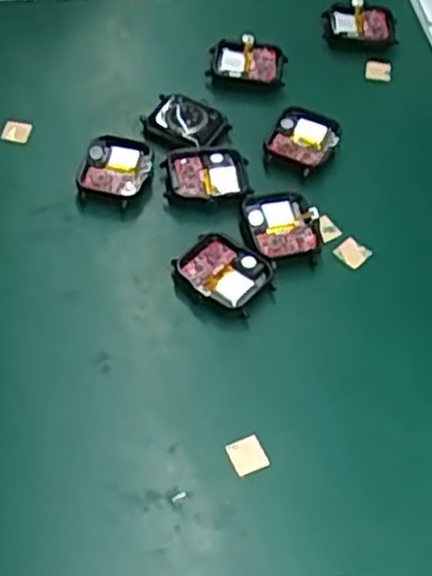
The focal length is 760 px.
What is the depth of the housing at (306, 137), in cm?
43.9
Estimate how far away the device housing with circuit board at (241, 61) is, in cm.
47.4
